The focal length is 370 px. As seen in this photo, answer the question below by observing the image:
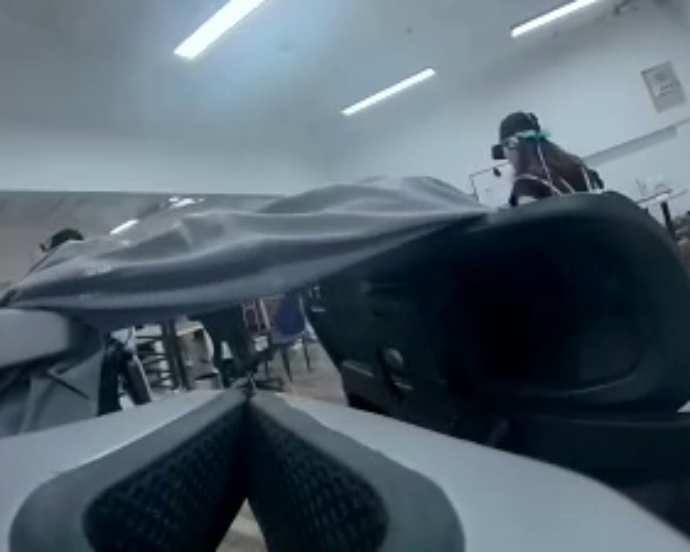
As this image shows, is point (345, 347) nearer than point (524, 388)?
No

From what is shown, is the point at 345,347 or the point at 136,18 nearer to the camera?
the point at 345,347

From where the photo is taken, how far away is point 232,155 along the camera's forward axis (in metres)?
4.743

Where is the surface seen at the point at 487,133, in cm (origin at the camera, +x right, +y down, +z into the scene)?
(203.2, -188.8, 493.6)

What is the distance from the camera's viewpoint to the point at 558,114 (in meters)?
4.471

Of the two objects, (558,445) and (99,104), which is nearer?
(558,445)

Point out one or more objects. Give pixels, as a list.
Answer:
- garment (246, 241)

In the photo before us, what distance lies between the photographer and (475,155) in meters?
5.068

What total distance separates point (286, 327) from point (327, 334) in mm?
2337

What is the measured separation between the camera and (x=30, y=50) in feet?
7.521

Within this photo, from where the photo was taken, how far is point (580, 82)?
4.236 m

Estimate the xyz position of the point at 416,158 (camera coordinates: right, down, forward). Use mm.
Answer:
(1102, -1717, 5440)

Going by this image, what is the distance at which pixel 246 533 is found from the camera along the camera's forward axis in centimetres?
148.3

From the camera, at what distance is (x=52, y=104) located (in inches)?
112.67

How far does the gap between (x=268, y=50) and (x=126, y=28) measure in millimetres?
1656

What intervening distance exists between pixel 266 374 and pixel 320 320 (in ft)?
8.333

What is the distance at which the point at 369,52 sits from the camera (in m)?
4.368

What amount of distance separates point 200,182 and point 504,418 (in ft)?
15.263
